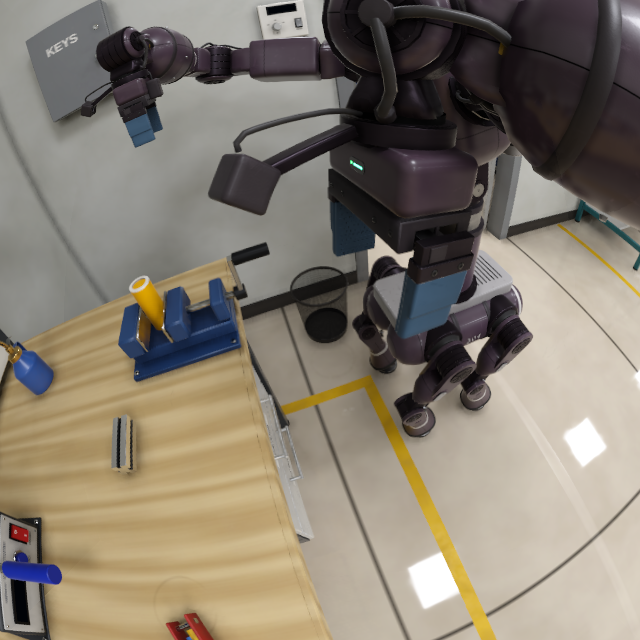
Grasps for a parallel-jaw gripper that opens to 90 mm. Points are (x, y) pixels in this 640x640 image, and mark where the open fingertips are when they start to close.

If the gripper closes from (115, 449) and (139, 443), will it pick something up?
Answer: Yes

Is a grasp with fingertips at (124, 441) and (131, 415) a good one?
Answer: No

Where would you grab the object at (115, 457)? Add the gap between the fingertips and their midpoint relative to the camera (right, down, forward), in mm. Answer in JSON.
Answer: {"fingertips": [[110, 448], [146, 445]], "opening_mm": 76, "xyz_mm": [-307, 202, 430]}

